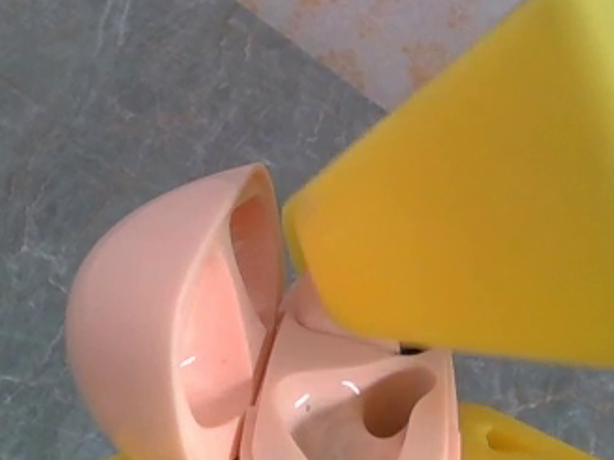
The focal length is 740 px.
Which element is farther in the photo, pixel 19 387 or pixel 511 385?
pixel 511 385

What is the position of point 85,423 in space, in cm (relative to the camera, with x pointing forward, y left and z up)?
(35.2, 10.2, -8.9)

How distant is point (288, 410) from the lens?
74mm

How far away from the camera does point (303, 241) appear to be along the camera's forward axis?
81 millimetres

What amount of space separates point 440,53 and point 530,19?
645mm

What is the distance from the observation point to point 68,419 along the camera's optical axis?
1.149 feet

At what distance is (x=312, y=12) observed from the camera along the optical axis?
72.8 centimetres

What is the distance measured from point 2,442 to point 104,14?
1.215 ft

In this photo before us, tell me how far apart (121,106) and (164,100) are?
36 millimetres

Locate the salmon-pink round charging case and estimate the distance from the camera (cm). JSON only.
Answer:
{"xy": [350, 440], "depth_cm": 7.6}

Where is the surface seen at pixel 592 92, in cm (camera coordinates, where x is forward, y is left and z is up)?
(5.5, -2.2, 1.0)

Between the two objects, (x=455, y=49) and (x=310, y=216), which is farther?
(x=455, y=49)

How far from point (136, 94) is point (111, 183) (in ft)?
0.323

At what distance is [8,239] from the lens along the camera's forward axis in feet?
1.329

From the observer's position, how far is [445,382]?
78 mm

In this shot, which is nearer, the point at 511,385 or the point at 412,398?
the point at 412,398

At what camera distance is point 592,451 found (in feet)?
1.553

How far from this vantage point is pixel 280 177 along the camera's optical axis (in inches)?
21.13
